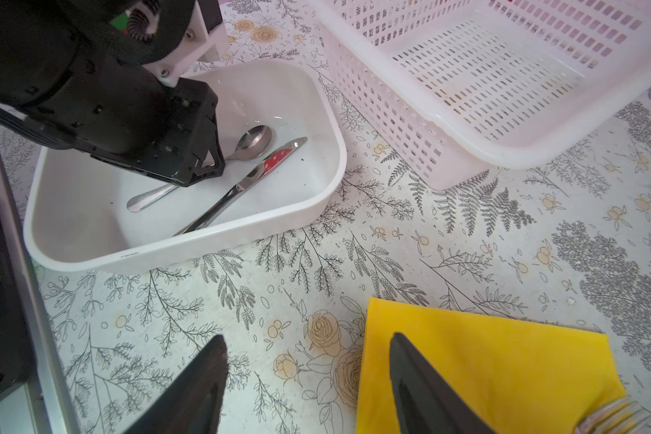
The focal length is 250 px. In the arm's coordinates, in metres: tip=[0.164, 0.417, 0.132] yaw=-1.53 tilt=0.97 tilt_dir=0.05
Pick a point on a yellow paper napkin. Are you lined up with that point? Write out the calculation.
Yellow paper napkin: at (474, 356)
Where the gripper would land, going straight down: (306, 352)
Error right in the image ~ 0.133 m
Error up in the image ~ -0.004 m
Image right, in the arm's axes = (cos(yaw), sin(yaw)) = (cos(-1.53), sin(-1.53)) = (0.041, -0.999)
Image up, in the arm's axes = (-sin(yaw), cos(yaw)) = (0.999, 0.041)
Move = error right * image right + error up * image up = 0.133 * (0.041, -0.999) + (-0.004) * (0.999, 0.041) = (0.001, -0.133) m
Target = tip + move = (0.164, 0.417) + (0.001, -0.133) = (0.165, 0.284) m
Length of the move = sqrt(0.001**2 + (-0.133)**2) = 0.133 m
Lined up (within 0.02 m)? 0.133 >= 0.02, so no
